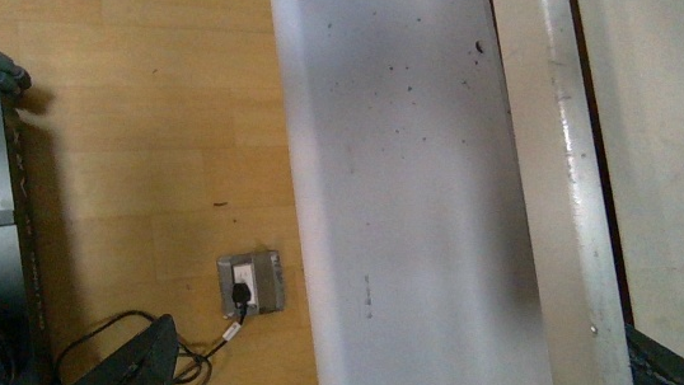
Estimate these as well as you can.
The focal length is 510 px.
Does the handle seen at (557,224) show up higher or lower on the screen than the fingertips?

higher

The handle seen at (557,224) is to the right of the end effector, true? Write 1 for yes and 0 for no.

1

